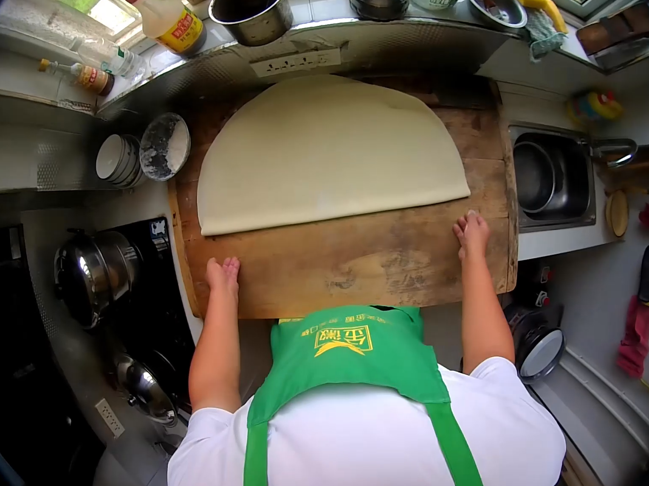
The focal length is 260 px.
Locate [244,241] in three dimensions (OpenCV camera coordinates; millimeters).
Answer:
(-207, -4, 663)

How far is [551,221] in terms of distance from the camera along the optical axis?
0.661 m

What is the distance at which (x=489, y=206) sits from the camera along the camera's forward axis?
57.3 centimetres

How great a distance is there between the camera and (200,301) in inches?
27.83

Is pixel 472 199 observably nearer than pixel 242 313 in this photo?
Yes

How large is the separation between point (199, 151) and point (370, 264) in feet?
1.807

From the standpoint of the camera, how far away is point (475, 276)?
444mm

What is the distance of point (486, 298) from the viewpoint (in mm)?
408

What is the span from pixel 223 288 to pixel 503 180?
74.2 cm

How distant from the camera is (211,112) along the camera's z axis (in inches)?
23.87

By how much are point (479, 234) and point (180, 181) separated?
783 millimetres

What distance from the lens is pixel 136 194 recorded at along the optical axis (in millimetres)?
743

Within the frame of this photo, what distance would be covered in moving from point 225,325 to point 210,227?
0.960 ft

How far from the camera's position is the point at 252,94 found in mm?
588

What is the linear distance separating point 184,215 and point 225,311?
0.341 meters

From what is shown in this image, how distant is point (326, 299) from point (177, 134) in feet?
1.969

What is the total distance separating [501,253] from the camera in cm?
59.7

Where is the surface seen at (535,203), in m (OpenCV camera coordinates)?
(0.763, -0.139, 0.715)

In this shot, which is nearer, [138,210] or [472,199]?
[472,199]

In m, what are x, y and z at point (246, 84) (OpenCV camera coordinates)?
(-0.200, -0.405, 0.560)
